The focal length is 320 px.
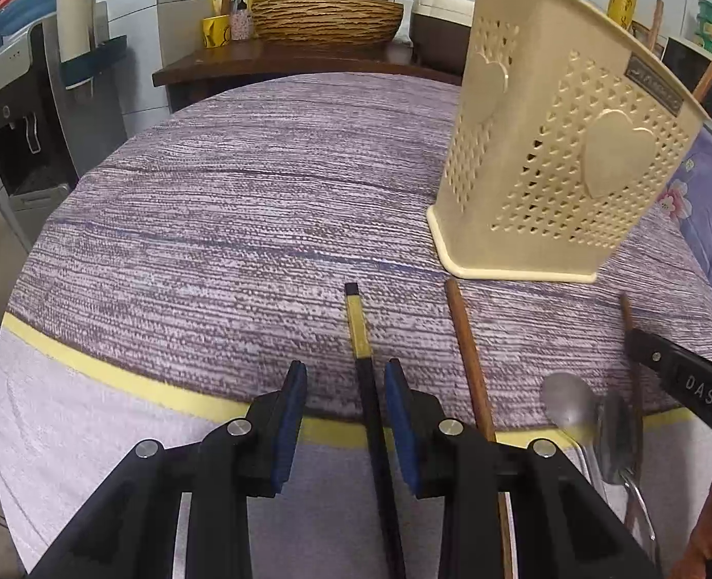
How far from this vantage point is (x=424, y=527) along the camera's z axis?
0.310ft

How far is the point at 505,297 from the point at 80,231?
0.29 m

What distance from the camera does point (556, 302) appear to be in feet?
0.56

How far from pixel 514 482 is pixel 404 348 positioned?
0.09 metres

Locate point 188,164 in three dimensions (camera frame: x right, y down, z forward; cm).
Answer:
(-13.9, -10.5, 22.1)

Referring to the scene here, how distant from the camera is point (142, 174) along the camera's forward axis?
0.21 m

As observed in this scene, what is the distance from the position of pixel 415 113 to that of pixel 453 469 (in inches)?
14.14

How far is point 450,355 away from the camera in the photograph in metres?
0.14

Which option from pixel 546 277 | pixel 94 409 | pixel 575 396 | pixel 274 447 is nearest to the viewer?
pixel 274 447

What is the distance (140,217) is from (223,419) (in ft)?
0.52

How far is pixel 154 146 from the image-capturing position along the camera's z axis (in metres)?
0.23

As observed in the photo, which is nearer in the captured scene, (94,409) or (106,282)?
(94,409)

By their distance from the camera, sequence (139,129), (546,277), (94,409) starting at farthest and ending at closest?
(139,129)
(546,277)
(94,409)

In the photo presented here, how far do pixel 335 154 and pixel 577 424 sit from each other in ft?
0.83

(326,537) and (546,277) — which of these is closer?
(326,537)

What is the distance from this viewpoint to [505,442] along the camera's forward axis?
11.8cm

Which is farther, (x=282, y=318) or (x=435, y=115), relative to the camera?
(x=435, y=115)

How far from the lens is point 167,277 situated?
152mm

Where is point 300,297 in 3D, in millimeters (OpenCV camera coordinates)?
(-28, 4, 155)

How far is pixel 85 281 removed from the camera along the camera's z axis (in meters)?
0.14

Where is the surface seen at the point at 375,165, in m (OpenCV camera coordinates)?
(0.016, -0.098, 0.236)

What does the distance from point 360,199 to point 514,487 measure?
18.6cm

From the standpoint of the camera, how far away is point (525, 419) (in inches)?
4.90
